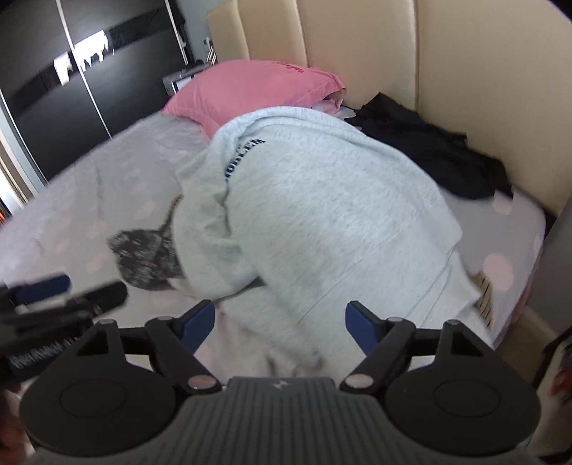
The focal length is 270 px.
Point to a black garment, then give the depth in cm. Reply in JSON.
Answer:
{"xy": [429, 150], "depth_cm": 51.7}

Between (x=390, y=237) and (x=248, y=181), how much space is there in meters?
0.163

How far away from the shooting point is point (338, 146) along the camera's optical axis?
29.6cm

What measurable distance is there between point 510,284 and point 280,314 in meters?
0.402

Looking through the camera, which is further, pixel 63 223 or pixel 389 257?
pixel 63 223

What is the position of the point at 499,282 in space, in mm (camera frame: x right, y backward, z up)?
(363, -336, -67)

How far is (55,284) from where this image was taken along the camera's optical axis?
165mm

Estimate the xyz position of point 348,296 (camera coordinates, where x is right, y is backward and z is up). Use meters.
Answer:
(0.053, -0.209, -0.043)

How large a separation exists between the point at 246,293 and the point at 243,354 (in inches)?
3.27

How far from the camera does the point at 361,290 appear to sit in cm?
21.3

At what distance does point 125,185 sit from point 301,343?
32.68 inches

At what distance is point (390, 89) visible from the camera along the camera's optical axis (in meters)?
0.635

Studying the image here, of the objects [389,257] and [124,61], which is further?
[124,61]

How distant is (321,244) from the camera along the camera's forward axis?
23.5 centimetres

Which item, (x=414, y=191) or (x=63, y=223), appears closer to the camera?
(x=414, y=191)

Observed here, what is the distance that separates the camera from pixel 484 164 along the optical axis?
45.2 centimetres

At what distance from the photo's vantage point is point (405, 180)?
0.296 meters

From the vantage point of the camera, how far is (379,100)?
0.633m
